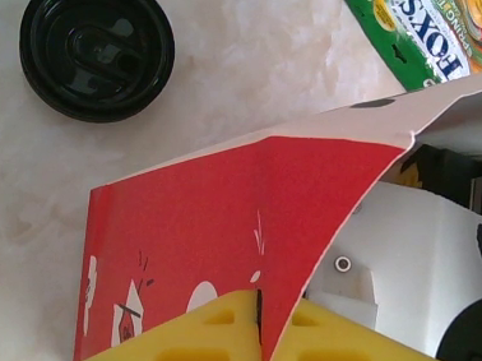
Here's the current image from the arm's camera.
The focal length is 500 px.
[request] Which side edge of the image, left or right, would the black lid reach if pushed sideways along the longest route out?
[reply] right
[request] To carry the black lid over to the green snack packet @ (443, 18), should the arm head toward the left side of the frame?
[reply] no
